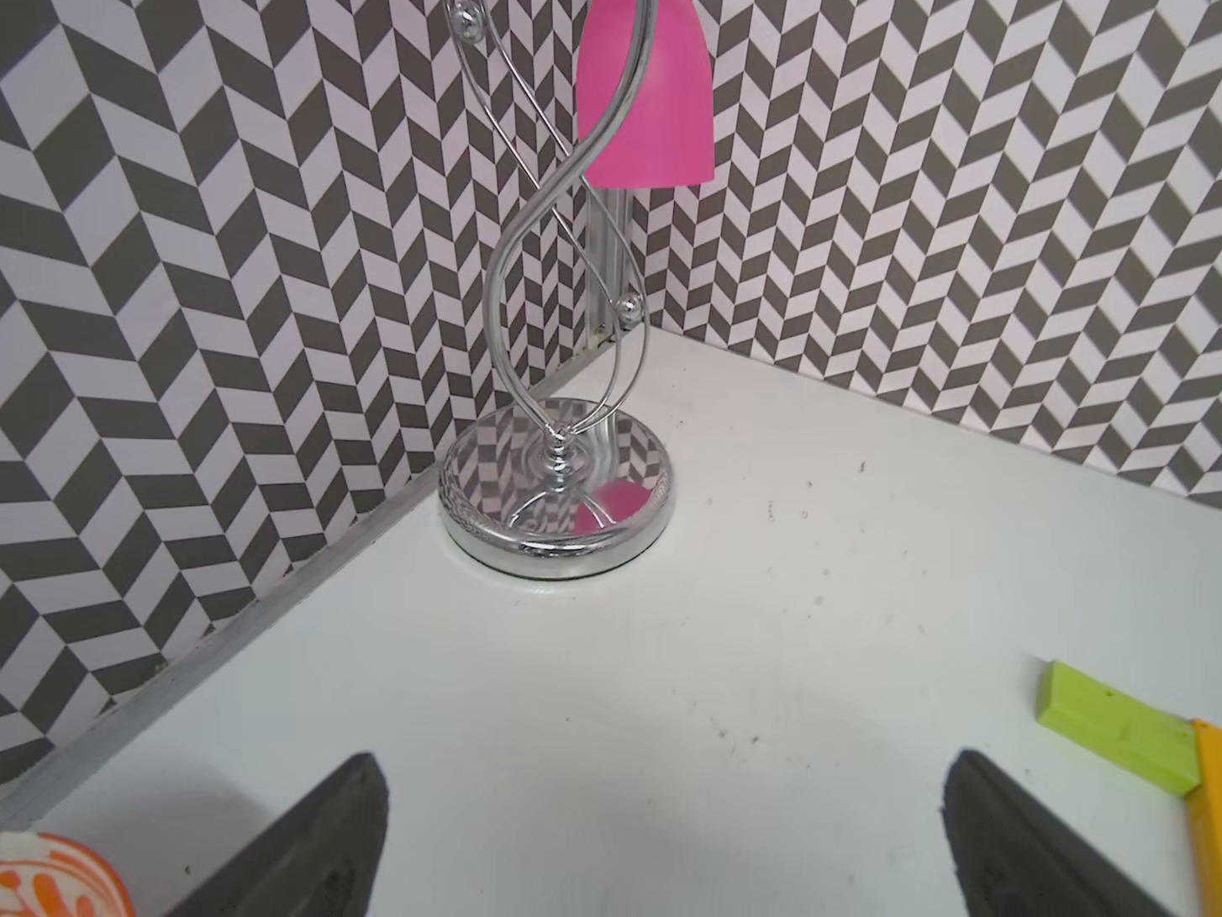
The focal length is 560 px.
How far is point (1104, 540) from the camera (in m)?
0.38
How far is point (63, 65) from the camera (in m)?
0.20
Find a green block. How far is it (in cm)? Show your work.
Pixel: (1143, 740)
Edges: (1106, 759), (1137, 701)
Apparent span = √((1137 - 1106)² + (759 - 701)²) = 66 px
Real span ≈ 3.3 cm
Depth = focal length · real span / apparent span = 560 · 3.3 / 66 = 28.0 cm
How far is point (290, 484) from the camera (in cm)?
33.3
